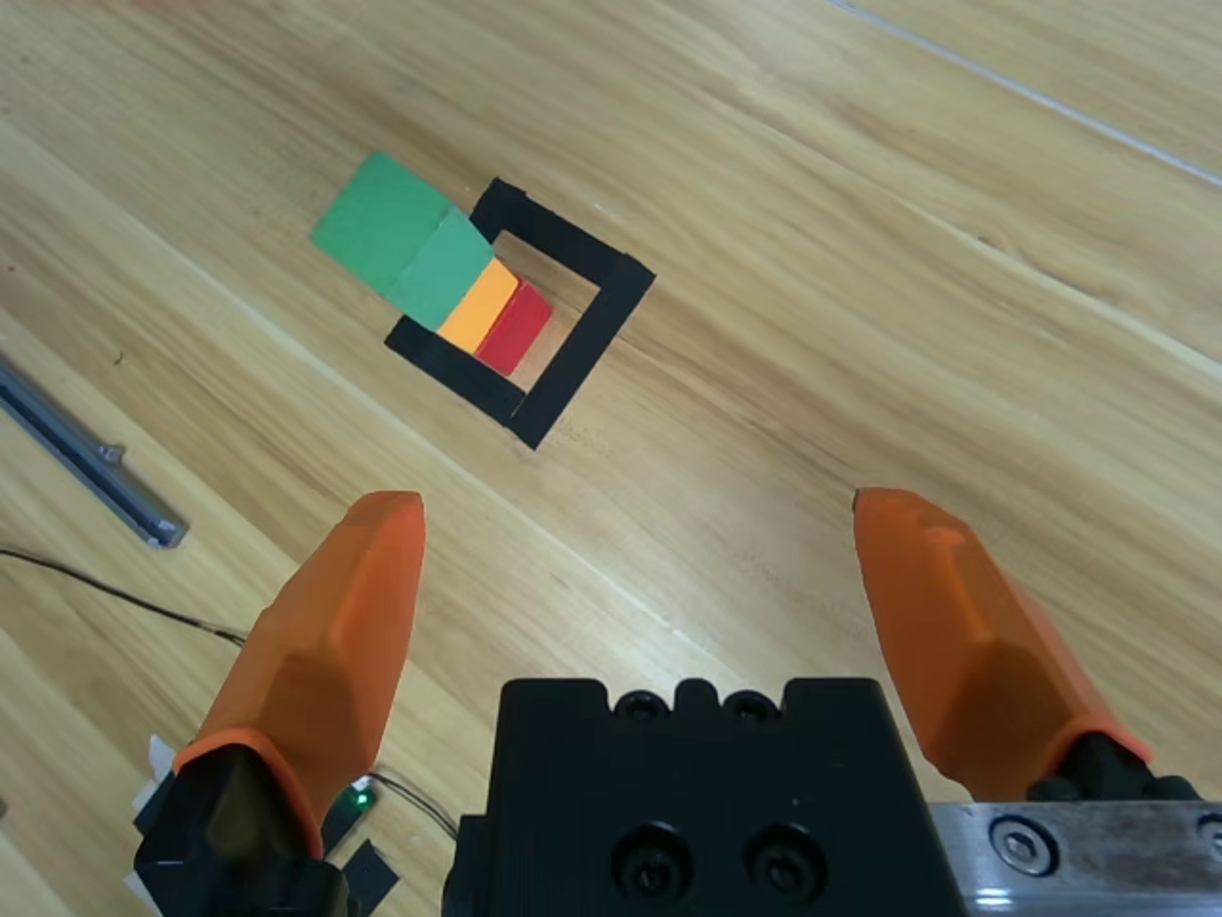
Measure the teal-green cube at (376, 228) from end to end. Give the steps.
Real size: about 3.9 cm
Edges: (347, 269), (414, 176)
Apparent size = sqrt((414 - 347)^2 + (269 - 176)^2) = 115 px
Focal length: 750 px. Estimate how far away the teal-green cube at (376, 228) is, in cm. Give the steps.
Depth = focal length * real size / apparent size = 750 * 3.9 / 115 = 25.4 cm
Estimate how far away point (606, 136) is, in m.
0.371
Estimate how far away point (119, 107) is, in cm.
44.3
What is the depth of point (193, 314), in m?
0.415
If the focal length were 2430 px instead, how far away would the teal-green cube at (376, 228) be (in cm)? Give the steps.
Depth = focal length * real size / apparent size = 2430 * 3.9 / 115 = 82.4 cm
